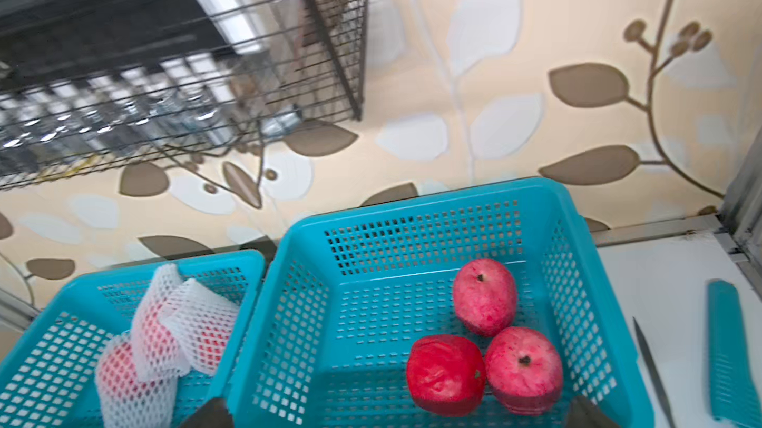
If a crop mistakenly cut the bare round red-pink apple at 521,356 out of the photo, which half was removed, left or right?
=> Right
Is the bare round red-pink apple at 521,356 lost if only the left half of the frame is kept?
=> Yes
